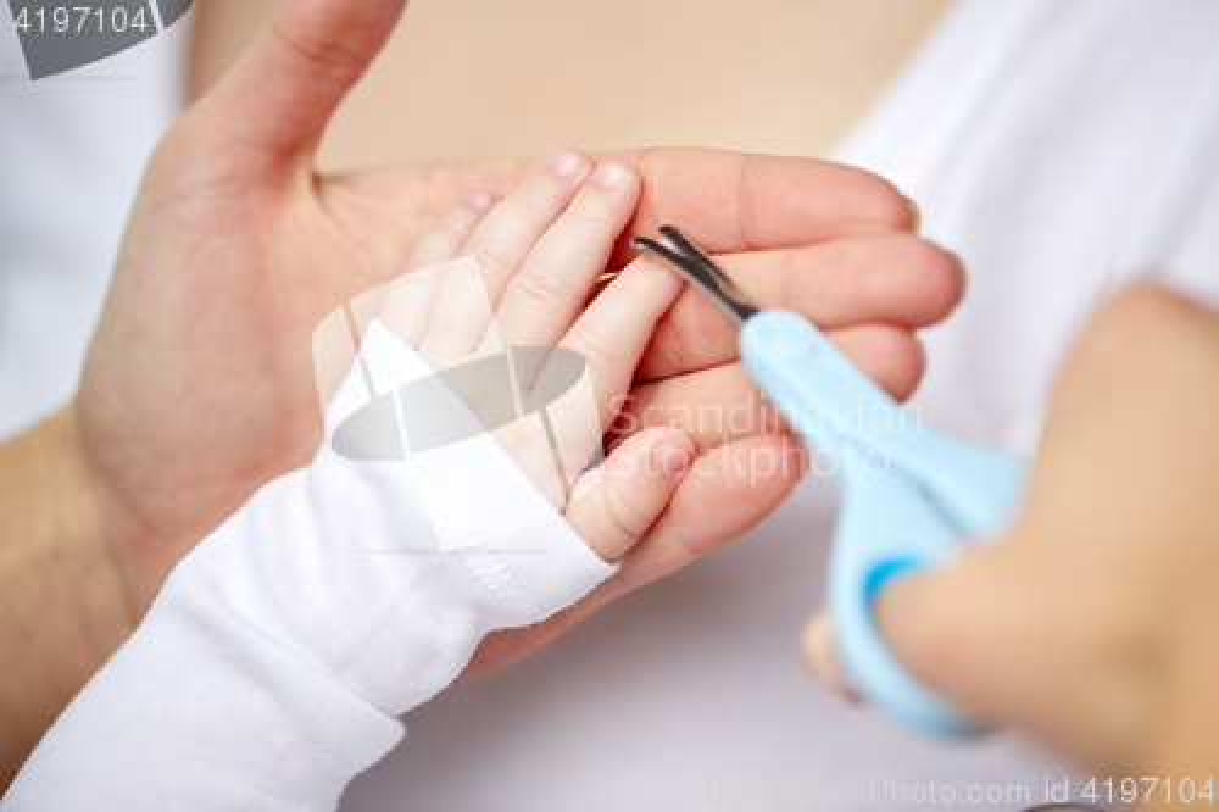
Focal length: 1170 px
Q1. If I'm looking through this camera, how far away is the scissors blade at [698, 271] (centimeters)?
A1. I'd estimate 19.6 cm.

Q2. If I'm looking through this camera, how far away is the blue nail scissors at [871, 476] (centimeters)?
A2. I'd estimate 15.3 cm.

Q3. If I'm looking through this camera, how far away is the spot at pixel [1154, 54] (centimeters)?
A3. I'd estimate 28.5 cm.

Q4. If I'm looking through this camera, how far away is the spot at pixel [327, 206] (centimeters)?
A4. I'd estimate 26.7 cm.

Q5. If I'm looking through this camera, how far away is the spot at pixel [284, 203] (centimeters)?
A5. I'd estimate 26.0 cm.

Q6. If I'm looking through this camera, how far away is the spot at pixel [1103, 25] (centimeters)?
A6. I'd estimate 29.1 cm.

